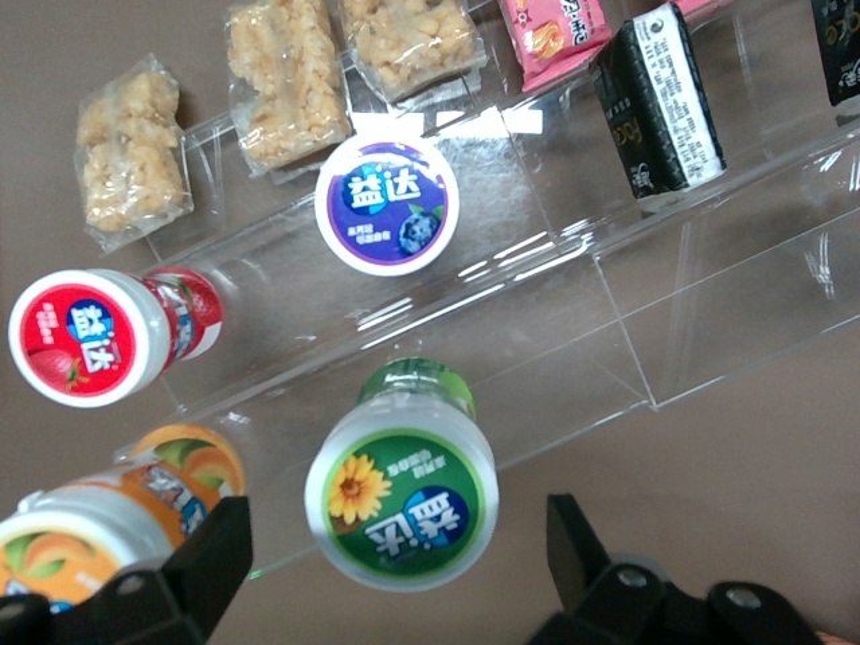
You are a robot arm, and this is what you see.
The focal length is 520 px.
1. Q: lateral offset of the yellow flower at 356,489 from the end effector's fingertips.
left 1.2 cm
